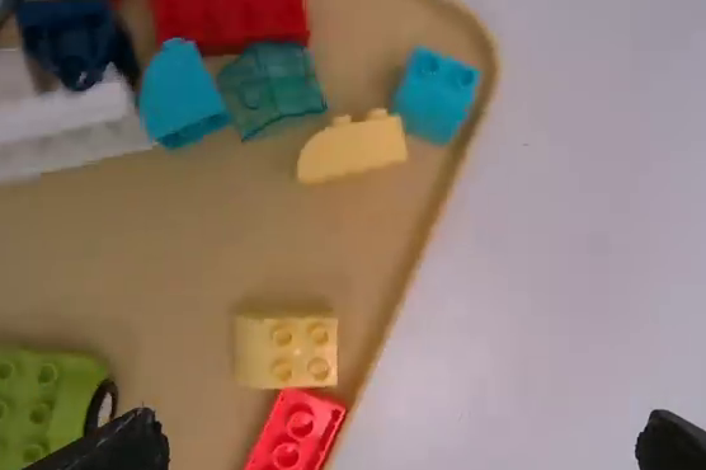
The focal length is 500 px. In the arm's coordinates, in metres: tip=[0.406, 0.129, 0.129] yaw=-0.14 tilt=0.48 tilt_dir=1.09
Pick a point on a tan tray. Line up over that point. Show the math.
Tan tray: pixel (121, 267)
Going straight down, the gripper lands at: (345, 326)
Error right in the image ≈ -0.103 m
Error up in the image ≈ 0.031 m
Image right, in the arm's axes = (cos(yaw), sin(yaw)) = (cos(-0.14), sin(-0.14)) = (0.990, -0.140)
Image up, in the arm's axes = (-sin(yaw), cos(yaw)) = (0.140, 0.990)
Move = error right * image right + error up * image up = -0.103 * (0.990, -0.140) + 0.031 * (0.140, 0.990) = (-0.098, 0.045) m
New position = tip + move = (0.406, 0.129) + (-0.098, 0.045) = (0.308, 0.174) m
Distance to move = sqrt((-0.098)^2 + 0.045^2) = 0.108 m
Lined up before the move (within 0.02 m)? 0.108 >= 0.02, so no
